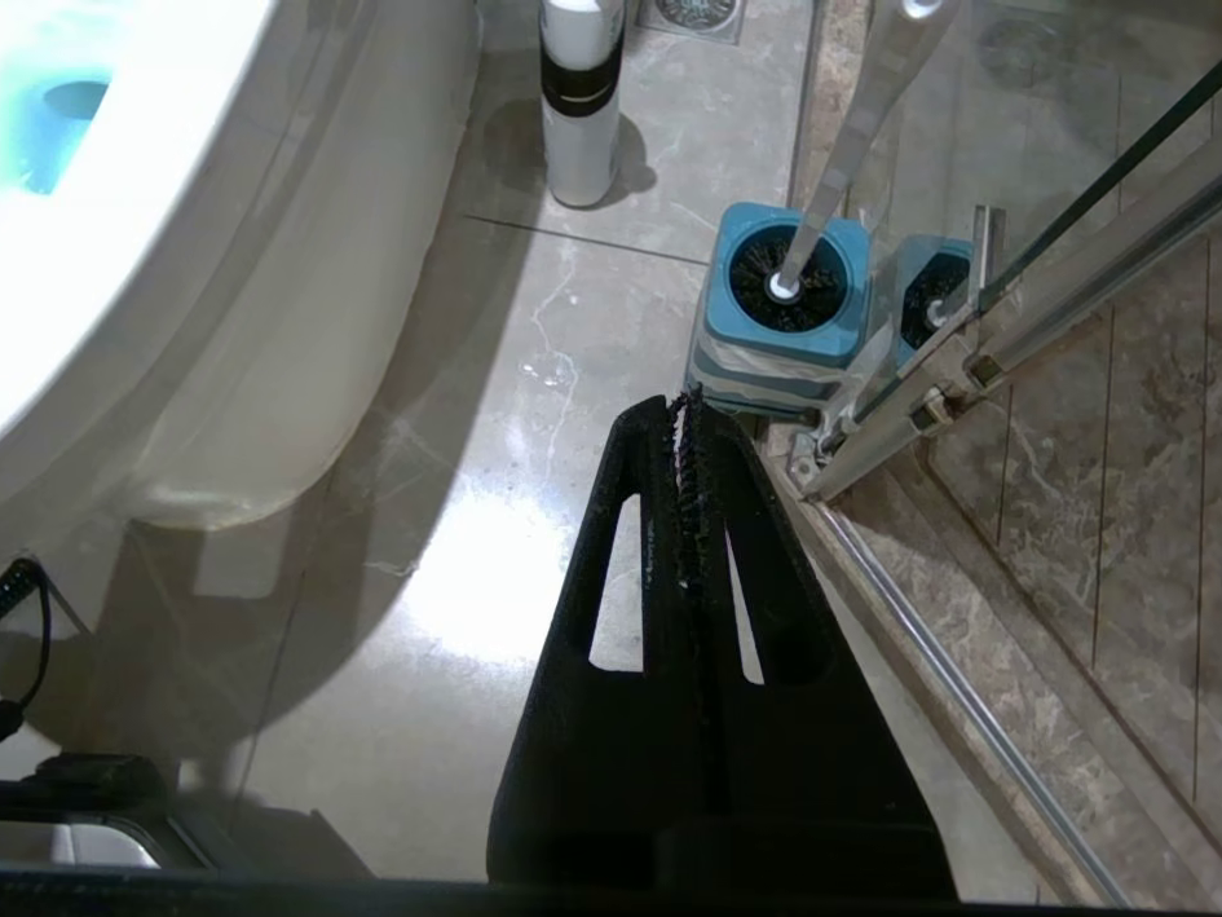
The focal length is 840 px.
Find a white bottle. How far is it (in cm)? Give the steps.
Location: (579, 104)
Edges: (542, 103), (618, 103)
Span in the image = 618 - 542 = 76 px
Real span ~ 5.7 cm
Distance = focal length * real span / span in the image = 840 * 5.7 / 76 = 63.0 cm
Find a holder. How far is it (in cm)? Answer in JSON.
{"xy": [790, 303], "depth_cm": 54.7}
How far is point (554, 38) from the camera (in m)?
0.553
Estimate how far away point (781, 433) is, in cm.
65.2
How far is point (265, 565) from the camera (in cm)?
67.0
